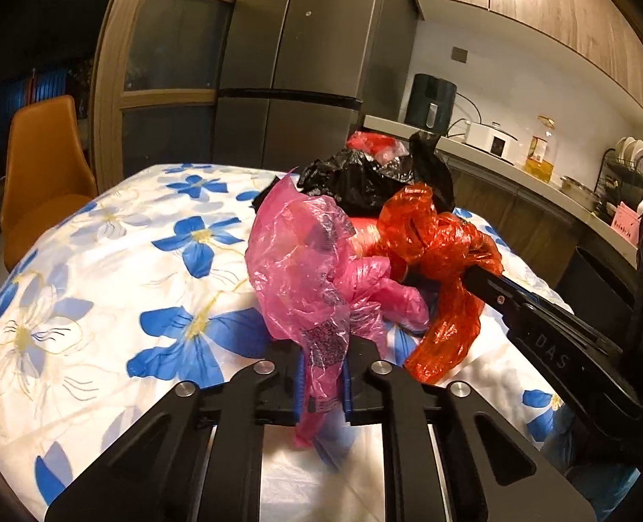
Euclidean point <209, 114>–point <266, 58> (inches) ... 17.7
range delta point <209, 114> minus point <266, 58> (inches) ... 11.0
distant one of point <495, 294>, point <426, 213> ... point <426, 213>
point <336, 115> depth (inches) ... 31.1
